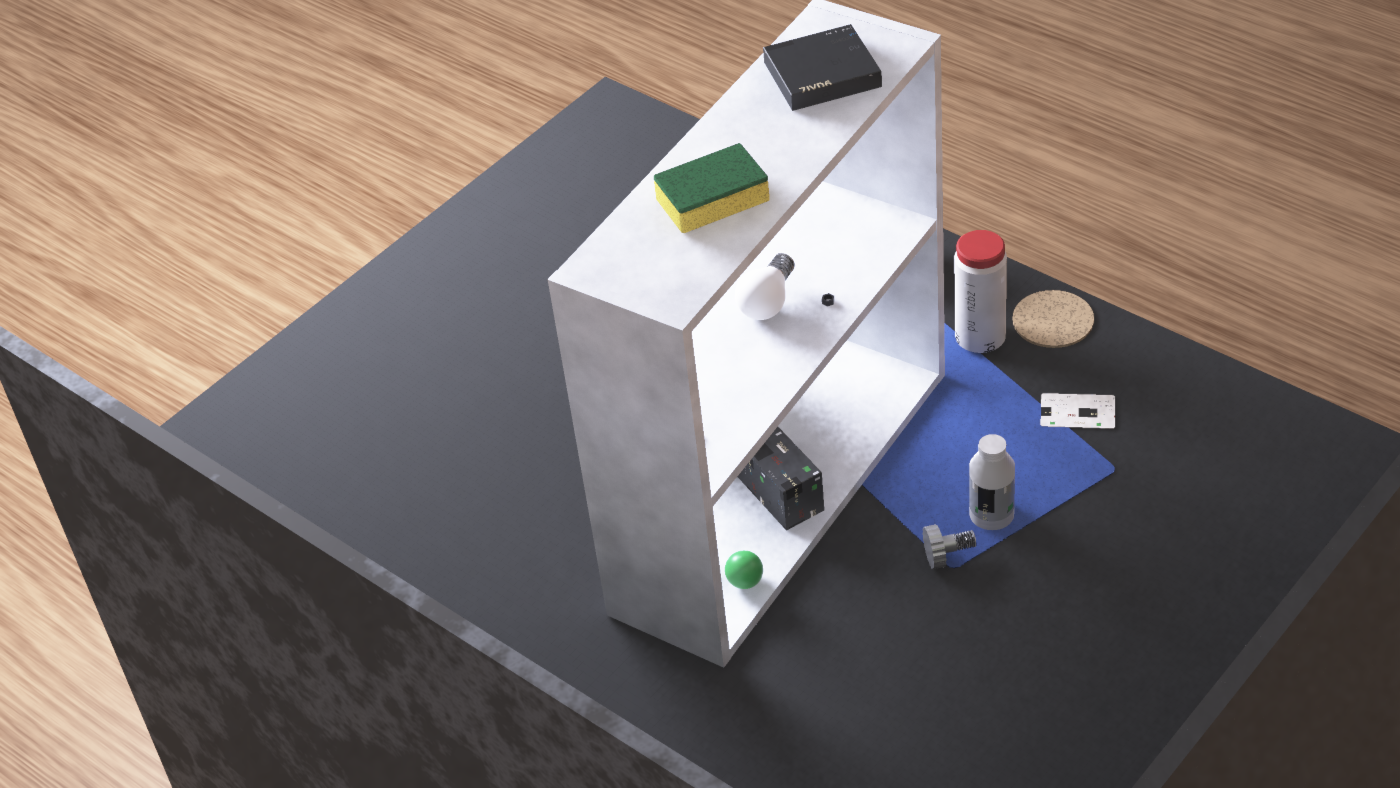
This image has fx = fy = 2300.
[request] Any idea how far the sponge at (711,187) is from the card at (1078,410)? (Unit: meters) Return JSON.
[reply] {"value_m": 0.69}
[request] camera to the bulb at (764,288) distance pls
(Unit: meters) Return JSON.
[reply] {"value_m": 2.44}
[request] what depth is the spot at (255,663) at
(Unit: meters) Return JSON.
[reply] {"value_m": 2.61}
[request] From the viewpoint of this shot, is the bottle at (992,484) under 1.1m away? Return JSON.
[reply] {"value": false}
